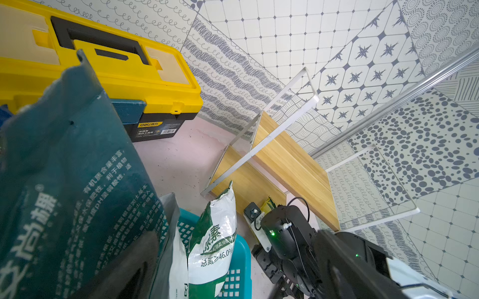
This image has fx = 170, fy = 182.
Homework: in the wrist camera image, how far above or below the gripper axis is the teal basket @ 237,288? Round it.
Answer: Down 26 centimeters
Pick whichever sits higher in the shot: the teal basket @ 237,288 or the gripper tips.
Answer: The gripper tips
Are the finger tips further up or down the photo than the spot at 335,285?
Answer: Up
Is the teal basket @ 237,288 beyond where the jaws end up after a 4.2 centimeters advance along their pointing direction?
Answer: Yep
